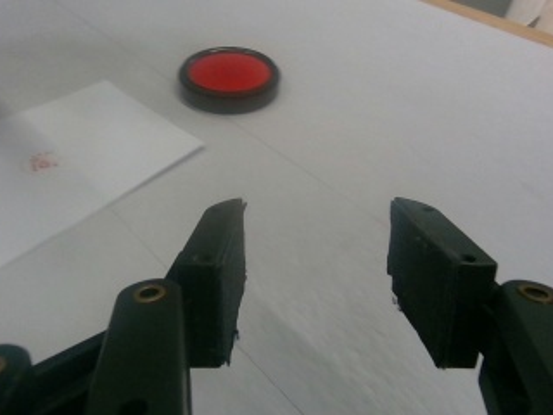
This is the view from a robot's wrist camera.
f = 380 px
Quick one: depth of the spot at (496,320)? Tell me briefly.
About 6.5 cm from the camera.
Quick one: depth of the spot at (192,263)? Tell me briefly.
About 7.0 cm from the camera.
Quick one: depth of the spot at (527,57)? Tell me briefly.
About 32.0 cm from the camera.
Quick one: depth of the spot at (495,350)? Tell me briefly.
About 6.6 cm from the camera.
Quick one: depth of the spot at (405,106)? Tell me briefly.
About 25.8 cm from the camera.
Quick one: depth of the spot at (514,121)? Tell me briefly.
About 25.3 cm from the camera.
camera to the spot at (247,303) distance pls
Answer in a sentence.
I'd estimate 15.4 cm.
Give an estimate of the distance between the spot at (405,106) and the spot at (192,263). Tell me briefly.
Estimated: 23.0 cm.
